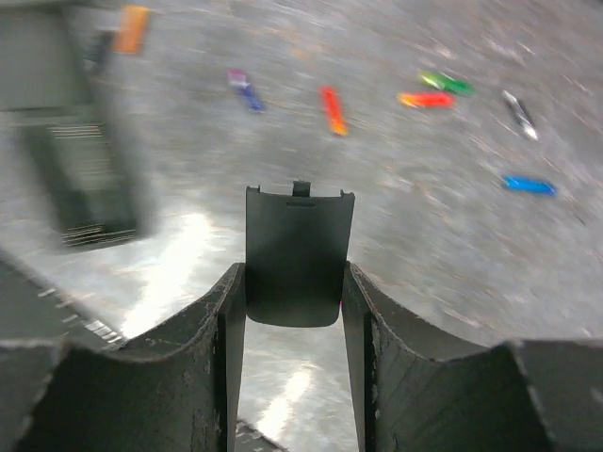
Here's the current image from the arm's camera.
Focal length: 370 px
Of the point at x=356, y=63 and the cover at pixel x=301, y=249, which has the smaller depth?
The cover at pixel x=301, y=249
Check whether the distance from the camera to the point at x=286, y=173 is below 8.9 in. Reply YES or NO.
NO
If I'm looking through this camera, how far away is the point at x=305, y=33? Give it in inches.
13.1 in
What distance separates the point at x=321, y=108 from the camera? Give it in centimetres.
32.8 cm
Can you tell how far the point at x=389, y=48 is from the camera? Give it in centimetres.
33.0 cm
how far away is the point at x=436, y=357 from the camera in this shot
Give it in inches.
2.4 in
